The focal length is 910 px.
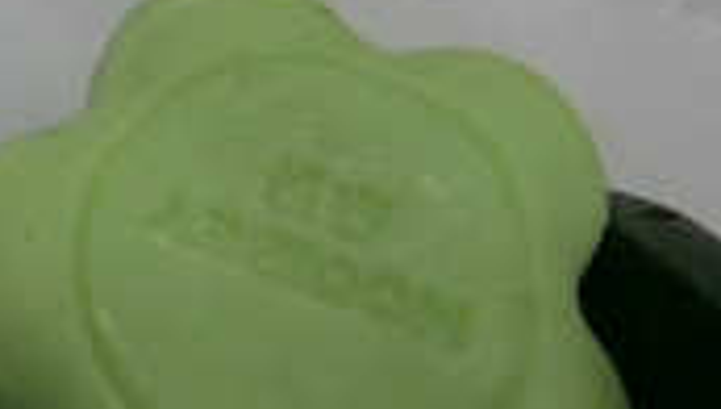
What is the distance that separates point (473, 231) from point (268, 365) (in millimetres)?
18

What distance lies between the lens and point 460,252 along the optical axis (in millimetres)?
68

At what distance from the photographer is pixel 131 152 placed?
0.077m

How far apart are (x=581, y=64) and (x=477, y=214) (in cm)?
7.0

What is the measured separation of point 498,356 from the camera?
0.066 metres

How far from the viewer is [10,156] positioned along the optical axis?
0.065 meters

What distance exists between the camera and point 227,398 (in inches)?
2.48

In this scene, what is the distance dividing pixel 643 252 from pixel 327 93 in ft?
0.102

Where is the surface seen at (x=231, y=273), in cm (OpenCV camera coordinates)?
(-0.9, 0.5, 6.4)

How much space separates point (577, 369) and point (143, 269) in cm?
3.2

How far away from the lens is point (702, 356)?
79 millimetres

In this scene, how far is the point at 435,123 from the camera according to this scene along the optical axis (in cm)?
8.2

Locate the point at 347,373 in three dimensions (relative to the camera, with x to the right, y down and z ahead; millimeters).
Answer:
(-1, 12, 65)

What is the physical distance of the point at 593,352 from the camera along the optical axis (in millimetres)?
72

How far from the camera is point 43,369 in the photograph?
0.070 metres

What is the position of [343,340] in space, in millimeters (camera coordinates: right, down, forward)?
(-1, 9, 64)
